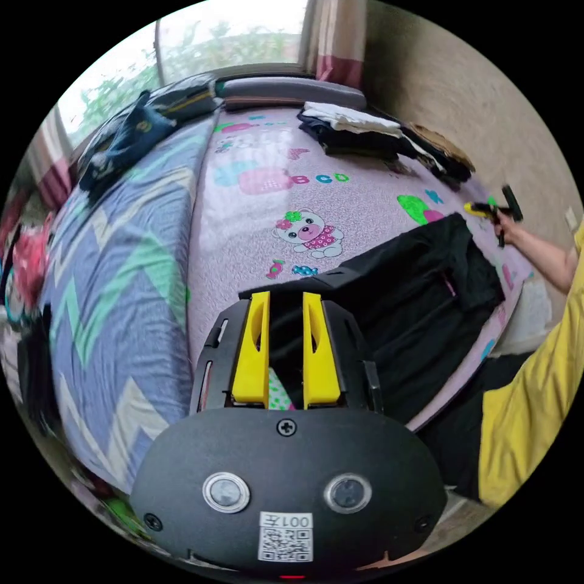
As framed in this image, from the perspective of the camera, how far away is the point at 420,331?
0.883ft

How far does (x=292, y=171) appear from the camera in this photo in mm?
408

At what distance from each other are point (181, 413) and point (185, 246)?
0.948 ft

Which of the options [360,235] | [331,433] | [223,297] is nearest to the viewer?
[331,433]

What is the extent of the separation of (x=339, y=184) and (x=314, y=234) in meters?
0.206

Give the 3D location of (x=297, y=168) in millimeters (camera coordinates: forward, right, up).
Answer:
(414, 10, 369)

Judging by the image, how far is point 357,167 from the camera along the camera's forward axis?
1.454 ft

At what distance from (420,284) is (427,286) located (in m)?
0.026

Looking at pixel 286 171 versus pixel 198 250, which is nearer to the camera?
pixel 198 250

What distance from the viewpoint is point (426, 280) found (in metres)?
0.308

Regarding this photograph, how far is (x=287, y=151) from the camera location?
0.449 m

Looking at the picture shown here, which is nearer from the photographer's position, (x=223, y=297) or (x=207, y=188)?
(x=223, y=297)

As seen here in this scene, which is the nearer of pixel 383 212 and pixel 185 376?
pixel 185 376

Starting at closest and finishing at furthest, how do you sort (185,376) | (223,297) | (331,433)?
(331,433) → (185,376) → (223,297)

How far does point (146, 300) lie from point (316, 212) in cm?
37.8

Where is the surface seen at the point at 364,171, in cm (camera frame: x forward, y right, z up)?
(43.9, 22.5, 40.5)

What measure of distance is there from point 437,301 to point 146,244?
24.02 inches

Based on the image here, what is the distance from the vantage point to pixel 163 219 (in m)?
0.271

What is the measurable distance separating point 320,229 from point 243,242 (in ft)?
0.529

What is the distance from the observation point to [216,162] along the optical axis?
41.6 centimetres

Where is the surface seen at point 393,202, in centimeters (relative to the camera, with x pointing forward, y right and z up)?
(39.8, 28.5, 26.9)

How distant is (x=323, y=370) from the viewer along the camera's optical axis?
0.237 ft

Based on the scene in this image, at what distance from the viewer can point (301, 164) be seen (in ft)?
1.389
